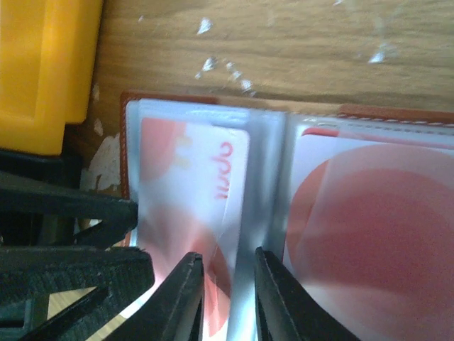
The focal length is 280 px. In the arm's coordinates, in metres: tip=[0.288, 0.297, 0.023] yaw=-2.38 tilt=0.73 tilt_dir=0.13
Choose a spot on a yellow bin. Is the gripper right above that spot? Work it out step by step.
Yellow bin: at (50, 64)
Where the gripper would land: (229, 267)
Gap right in the picture ≈ -0.074 m
Gap up in the picture ≈ 0.077 m
Picture right, in the arm's axes = (cos(yaw), sin(yaw)) = (cos(-2.38), sin(-2.38)) = (-0.724, -0.690)
Picture up, in the arm's axes = (-sin(yaw), cos(yaw)) = (0.690, -0.724)
Move = gap right * picture right + gap up * picture up = -0.074 * (-0.724, -0.690) + 0.077 * (0.690, -0.724) = (0.107, -0.005) m
Target = tip + move = (0.288, 0.297) + (0.107, -0.005) = (0.395, 0.292) m
Distance to move = sqrt(0.107^2 + (-0.005)^2) = 0.107 m
Lined up (within 0.02 m)? 0.107 >= 0.02, so no
